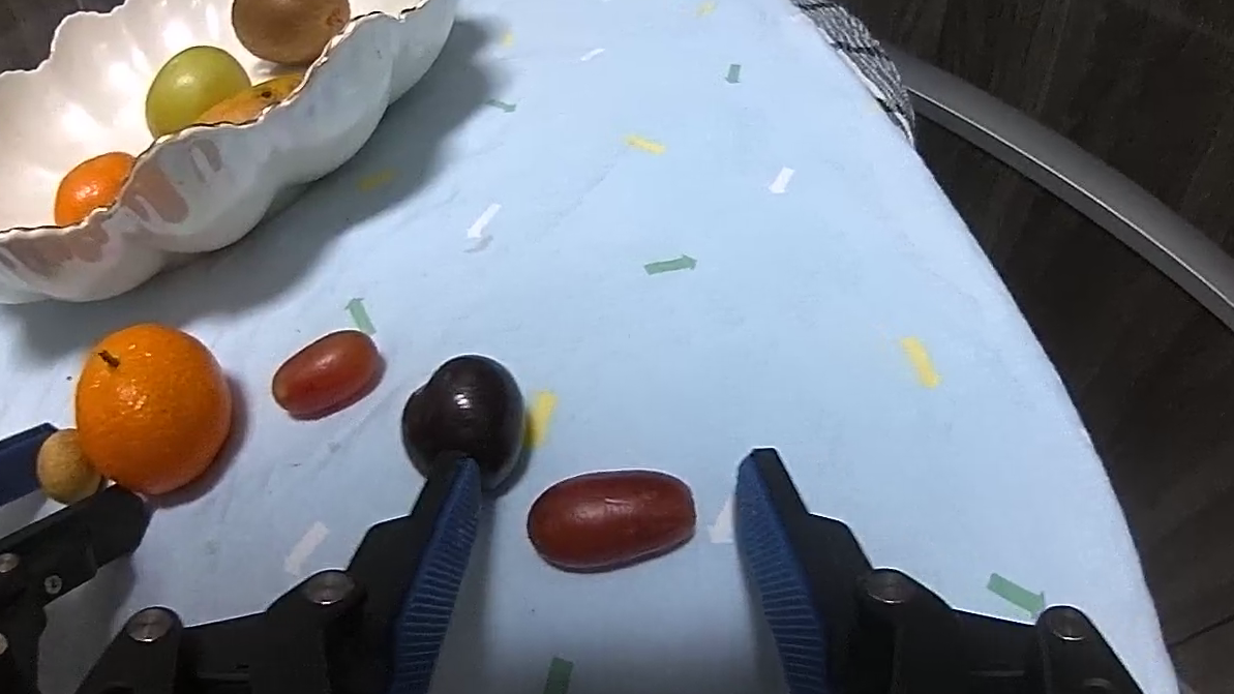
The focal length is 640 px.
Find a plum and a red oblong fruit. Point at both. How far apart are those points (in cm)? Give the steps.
Plum: at (464, 418), depth ≈ 12.3 cm
Red oblong fruit: at (610, 519), depth ≈ 11.5 cm
Gap in the image plane ≈ 3.4 cm
Depth gap = 12.3 - 11.5 = 0.8 cm
Straight-line distance = √(gap in the image plane² + depth gap²) = √(3.4² + 0.8²) = 3.5 cm
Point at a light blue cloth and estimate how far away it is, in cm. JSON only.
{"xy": [753, 205], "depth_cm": 18.9}
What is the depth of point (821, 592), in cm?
7.4
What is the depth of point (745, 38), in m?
0.26
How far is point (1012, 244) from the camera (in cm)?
35.1
